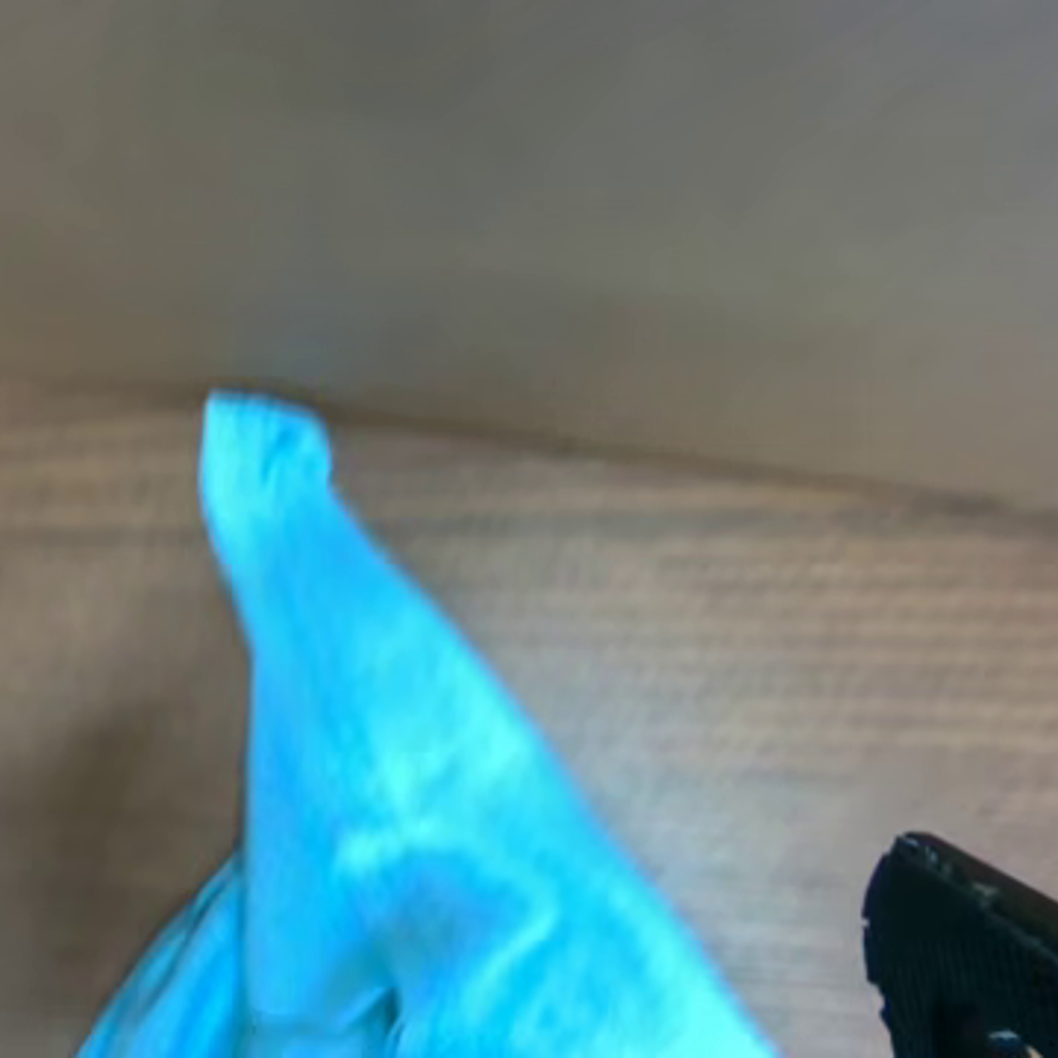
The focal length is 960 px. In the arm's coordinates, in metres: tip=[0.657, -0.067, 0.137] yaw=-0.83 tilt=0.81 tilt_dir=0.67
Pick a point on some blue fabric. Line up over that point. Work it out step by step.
Blue fabric: at (430, 921)
Where the gripper would land: (368, 874)
Gap right in the picture ≈ 0.015 m
Gap up in the picture ≈ -0.009 m
Picture right, in the arm's axes = (cos(yaw), sin(yaw)) = (cos(-0.83), sin(-0.83)) = (0.675, -0.738)
Picture up, in the arm's axes = (-sin(yaw), cos(yaw)) = (0.738, 0.675)
Move = gap right × picture right + gap up × picture up = 0.015 × (0.675, -0.738) + (-0.009) × (0.738, 0.675) = (0.003, -0.017) m
Target = tip + move = (0.657, -0.067) + (0.003, -0.017) = (0.660, -0.084) m
Length of the move = √(0.003² + (-0.017)²) = 0.017 m
Lined up before moving (within 0.02 m)? 0.017 < 0.02, so yes
